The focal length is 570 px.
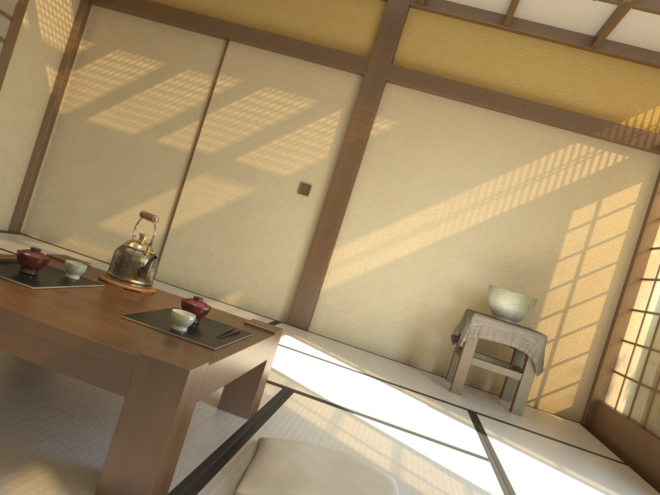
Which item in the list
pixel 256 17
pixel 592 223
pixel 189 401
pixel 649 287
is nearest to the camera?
pixel 189 401

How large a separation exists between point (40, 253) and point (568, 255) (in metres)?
4.00

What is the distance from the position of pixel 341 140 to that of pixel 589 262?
2.26m

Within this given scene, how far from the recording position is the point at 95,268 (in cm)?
240

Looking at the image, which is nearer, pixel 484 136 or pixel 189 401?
pixel 189 401

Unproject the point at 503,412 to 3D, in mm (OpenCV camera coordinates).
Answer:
(1198, 1136, 3941)

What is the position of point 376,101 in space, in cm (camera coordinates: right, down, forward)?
(39, -123, 482)

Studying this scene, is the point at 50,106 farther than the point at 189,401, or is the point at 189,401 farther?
the point at 50,106

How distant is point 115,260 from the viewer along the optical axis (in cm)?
218

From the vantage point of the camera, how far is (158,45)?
17.1 feet

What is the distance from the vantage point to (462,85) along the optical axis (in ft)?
15.5

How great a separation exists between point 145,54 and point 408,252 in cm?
299

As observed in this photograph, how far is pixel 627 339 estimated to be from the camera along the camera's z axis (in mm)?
4390

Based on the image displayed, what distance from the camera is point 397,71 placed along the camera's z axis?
481cm

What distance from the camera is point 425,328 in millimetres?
4751

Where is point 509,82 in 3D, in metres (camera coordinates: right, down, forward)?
(1.49, -1.37, 4.75)

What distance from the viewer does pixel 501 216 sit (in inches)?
186

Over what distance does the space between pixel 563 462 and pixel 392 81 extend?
10.4 feet

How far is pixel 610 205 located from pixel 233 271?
3169 mm

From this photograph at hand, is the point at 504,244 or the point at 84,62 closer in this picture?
the point at 504,244

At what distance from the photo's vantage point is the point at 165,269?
16.7ft

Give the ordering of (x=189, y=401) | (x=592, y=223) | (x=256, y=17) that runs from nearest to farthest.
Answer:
(x=189, y=401) < (x=592, y=223) < (x=256, y=17)

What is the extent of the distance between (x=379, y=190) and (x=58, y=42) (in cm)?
317
